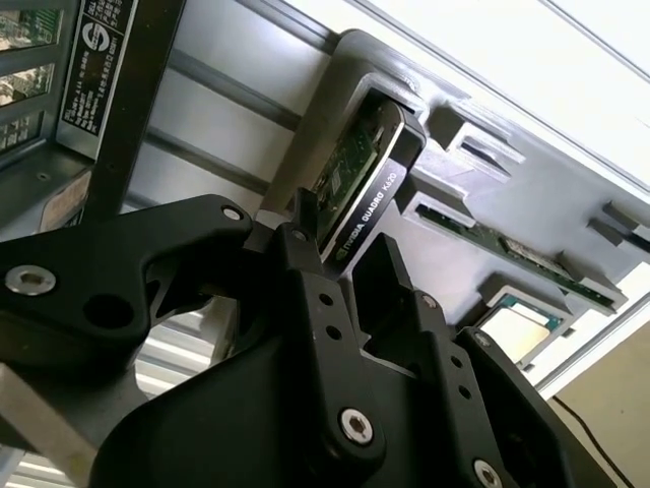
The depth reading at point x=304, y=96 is 0.19 m.
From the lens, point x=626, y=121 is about 0.20 m away.
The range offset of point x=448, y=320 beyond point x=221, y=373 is 0.19 m.
